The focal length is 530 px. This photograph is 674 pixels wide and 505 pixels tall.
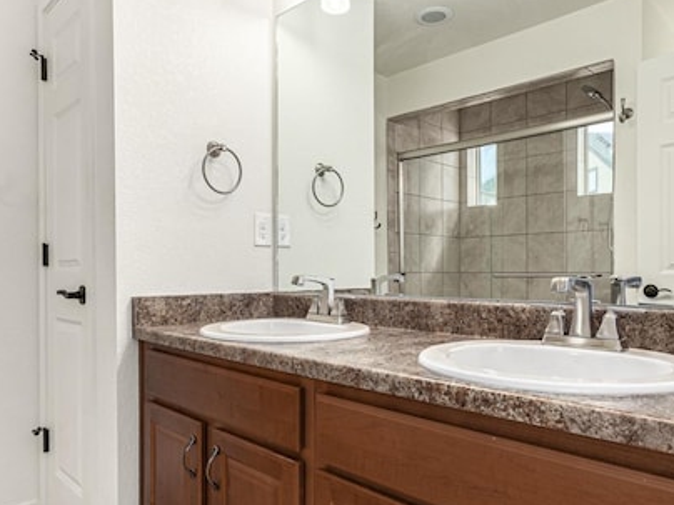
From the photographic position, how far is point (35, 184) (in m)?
2.14

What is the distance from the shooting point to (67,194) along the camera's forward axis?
1927mm

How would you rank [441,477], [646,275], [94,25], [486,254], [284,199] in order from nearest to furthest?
1. [441,477]
2. [646,275]
3. [486,254]
4. [94,25]
5. [284,199]

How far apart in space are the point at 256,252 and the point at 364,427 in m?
1.10

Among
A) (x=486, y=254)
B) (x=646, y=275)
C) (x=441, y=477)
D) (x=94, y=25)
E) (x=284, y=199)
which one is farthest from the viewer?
(x=284, y=199)

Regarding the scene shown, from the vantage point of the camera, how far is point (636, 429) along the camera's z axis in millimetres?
619

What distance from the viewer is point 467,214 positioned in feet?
4.79

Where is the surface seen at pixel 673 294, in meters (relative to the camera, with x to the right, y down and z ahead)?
(0.71, 0.09, 1.12)

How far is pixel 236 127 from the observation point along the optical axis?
74.5 inches

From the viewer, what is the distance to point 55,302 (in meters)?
2.02

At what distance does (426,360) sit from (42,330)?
5.94ft

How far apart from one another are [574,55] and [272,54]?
1.14 m

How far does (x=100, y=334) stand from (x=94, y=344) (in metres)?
0.08

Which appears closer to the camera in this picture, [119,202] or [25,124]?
[119,202]

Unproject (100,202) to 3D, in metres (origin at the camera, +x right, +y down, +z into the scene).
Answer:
(-0.74, -0.16, 1.64)

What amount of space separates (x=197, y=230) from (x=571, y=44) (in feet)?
4.04

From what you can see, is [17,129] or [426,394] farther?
[17,129]

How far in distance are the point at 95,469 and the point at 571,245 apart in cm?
158

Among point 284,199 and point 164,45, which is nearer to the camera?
point 164,45

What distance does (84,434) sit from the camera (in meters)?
1.80

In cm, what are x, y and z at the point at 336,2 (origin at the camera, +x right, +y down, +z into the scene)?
(0, -88, 185)

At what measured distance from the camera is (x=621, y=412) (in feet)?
2.10

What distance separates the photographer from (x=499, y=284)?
1389 millimetres
